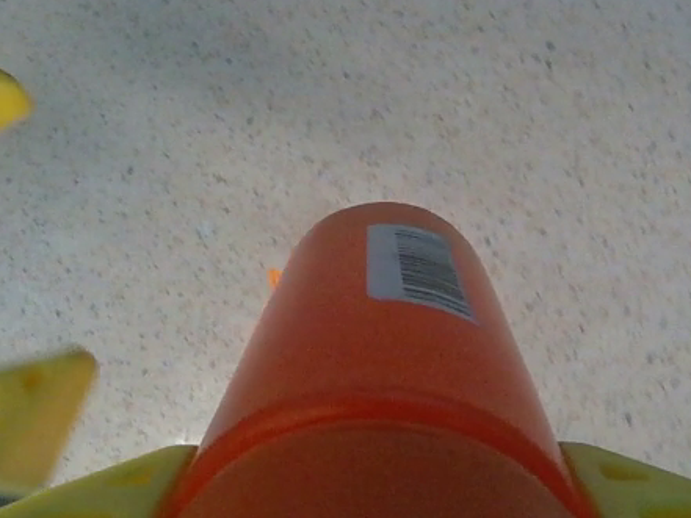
What distance separates the orange bottle at [389, 387] from the camera? Reply in plain English.
It's 2.7 inches away.
When you look at this picture and think about how far things are from the camera, which would you say is nearer, the spot at pixel [406, 316] or the spot at pixel [126, 5]? Reply in plain English.
the spot at pixel [406, 316]
Checking: how far is the spot at pixel [542, 233] from my camera right now? Reply in plain English.
Around 12.3 inches.
If you measured straight from the spot at pixel [486, 407] to the orange bottle at [389, 387] with a ruler, what would you get? Reply in plain English.
0.5 inches
Of the spot at pixel [199, 60] and the spot at pixel [672, 510], which has the smaller depth? Reply in plain English.
The spot at pixel [672, 510] is closer to the camera.
What's the 3D distance the spot at pixel [199, 60] to the spot at pixel [132, 53]? Reply in plain English.
I get 1.9 inches.
How far back from the lens is the spot at pixel [486, 407]? Reply in plain English.
It's about 2.8 inches away.
